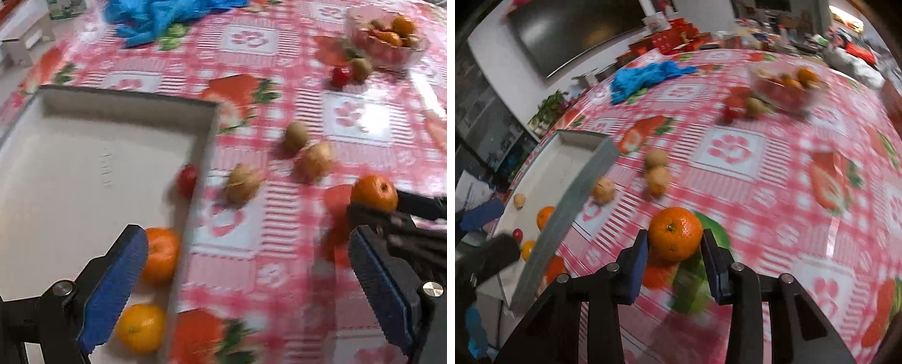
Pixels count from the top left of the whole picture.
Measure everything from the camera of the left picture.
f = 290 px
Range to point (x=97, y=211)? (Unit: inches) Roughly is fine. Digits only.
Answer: 9
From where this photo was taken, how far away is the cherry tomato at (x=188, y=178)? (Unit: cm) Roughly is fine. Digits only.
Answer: 22
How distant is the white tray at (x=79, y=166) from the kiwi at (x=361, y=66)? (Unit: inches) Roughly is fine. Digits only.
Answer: 13
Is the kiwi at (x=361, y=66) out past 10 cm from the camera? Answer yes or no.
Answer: yes
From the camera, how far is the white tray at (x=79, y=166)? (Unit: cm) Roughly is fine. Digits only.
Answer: 25
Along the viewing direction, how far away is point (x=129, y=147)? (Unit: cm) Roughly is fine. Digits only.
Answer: 26
